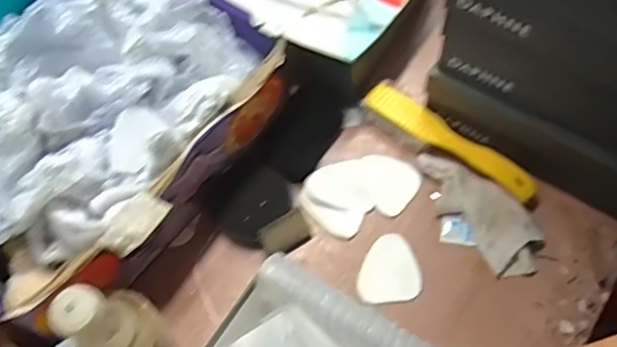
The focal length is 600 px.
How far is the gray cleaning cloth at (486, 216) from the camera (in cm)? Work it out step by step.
Edges: (421, 154), (536, 272)
Real size across the line of sight ≈ 19.1 cm
Size in the image = sqrt((536 - 421)^2 + (272 - 154)^2) = 165 px
Depth = focal length * real size / size in the image = 600 * 19.1 / 165 = 69.5 cm
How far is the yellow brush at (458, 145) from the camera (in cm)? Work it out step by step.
Edges: (369, 91), (535, 195)
Real size across the line of sight ≈ 23.5 cm
Size in the image = sqrt((535 - 369)^2 + (195 - 91)^2) = 196 px
Depth = focal length * real size / size in the image = 600 * 23.5 / 196 = 71.9 cm
